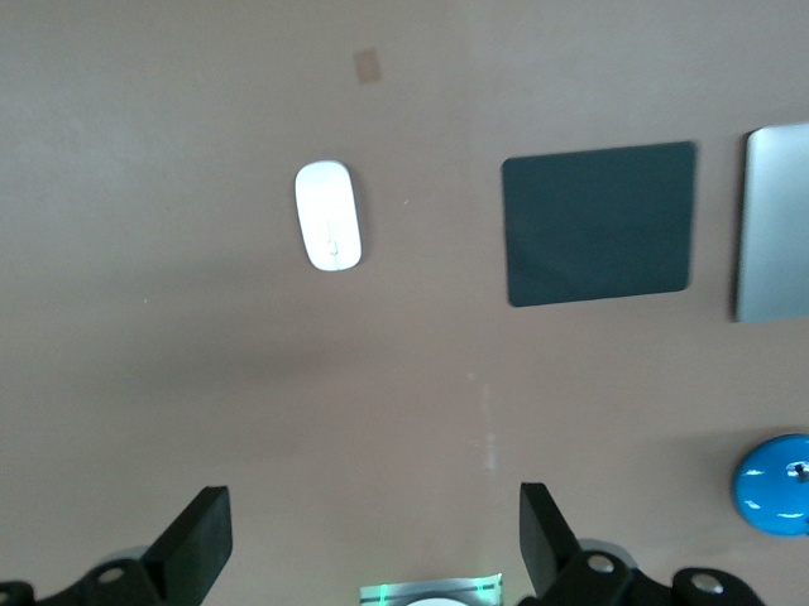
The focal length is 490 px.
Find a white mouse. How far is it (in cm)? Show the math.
Location: (324, 192)
Edges: (319, 162), (337, 269)
Size in pixels = sqrt((337 - 319)**2 + (269 - 162)**2) = 109 px
Actual size ~ 11.2 cm
Depth = focal length * actual size / size in pixels = 490 * 11.2 / 109 = 50.3 cm
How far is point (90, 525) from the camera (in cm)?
62.2
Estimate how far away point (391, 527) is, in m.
0.634
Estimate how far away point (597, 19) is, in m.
0.472
